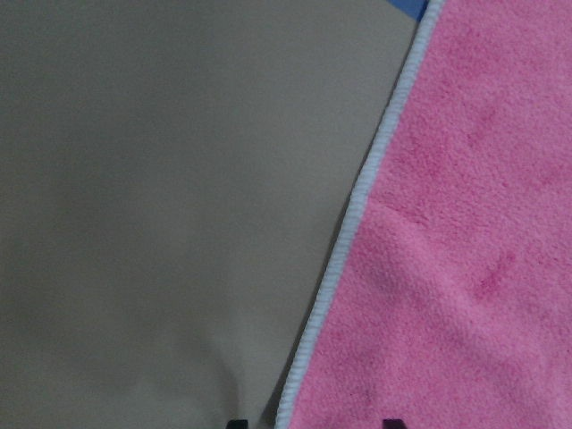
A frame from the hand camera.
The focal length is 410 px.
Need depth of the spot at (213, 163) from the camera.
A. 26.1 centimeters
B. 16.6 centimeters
B.
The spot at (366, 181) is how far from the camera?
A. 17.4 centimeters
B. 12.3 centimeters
A.
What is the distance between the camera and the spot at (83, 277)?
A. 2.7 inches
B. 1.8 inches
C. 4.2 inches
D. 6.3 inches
D.
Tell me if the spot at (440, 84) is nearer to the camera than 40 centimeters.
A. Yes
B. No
A.
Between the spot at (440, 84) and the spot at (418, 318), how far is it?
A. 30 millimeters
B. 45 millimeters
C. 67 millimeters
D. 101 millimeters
D.
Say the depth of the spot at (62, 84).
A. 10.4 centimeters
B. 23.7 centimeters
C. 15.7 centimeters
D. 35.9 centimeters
C.
